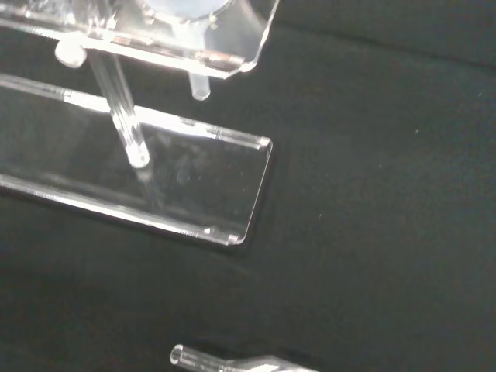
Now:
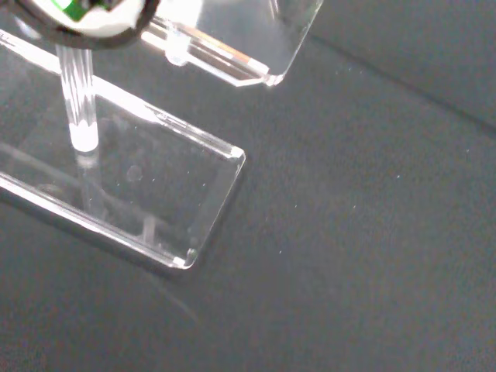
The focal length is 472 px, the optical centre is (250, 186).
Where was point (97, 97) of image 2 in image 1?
[141, 124]
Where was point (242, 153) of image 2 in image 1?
[269, 141]
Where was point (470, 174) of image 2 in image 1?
[486, 114]
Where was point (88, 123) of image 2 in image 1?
[138, 143]
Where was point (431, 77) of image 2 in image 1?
[432, 37]
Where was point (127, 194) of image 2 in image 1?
[181, 194]
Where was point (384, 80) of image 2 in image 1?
[387, 51]
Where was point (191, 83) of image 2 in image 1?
[216, 94]
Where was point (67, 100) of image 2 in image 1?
[118, 129]
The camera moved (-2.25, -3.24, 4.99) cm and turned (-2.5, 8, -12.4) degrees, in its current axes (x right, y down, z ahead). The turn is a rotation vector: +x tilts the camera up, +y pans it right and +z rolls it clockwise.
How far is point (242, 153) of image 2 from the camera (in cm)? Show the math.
Match in image 1: (269, 141)
Lens distortion: small
Corrected for the turn = (269, 141) rotated by (2.5, -8, 12.4) degrees = (215, 118)
Shift in y = 118 − 153 = -35 px
Pixels from centre = 118 − 186 = -68 px
Depth = (focal length × move down − pixels from centre × move ahead) ÷ shift = (472 × (-3.24) − (-68) × 4.99) ÷ (-35) = (-1529.28 − (-339.32)) ÷ (-35) = -1189.96 ÷ (-35) = 34.0 cm
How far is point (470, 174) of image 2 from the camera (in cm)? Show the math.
Match in image 1: (486, 114)
Lens distortion: small
Corrected for the turn = (486, 114) rotated by (2.5, -8, 12.4) degrees = (421, 141)
Shift in x = 421 − 470 = -49 px
Pixels from centre = 421 − 250 = 171 px
Depth = (focal length × move right − pixels from centre × move ahead) ÷ shift = (472 × (-2.25) − 171 × 4.99) ÷ (-49) = (-1062 − 853.29) ÷ (-49) = -1915.29 ÷ (-49) = 39.1 cm
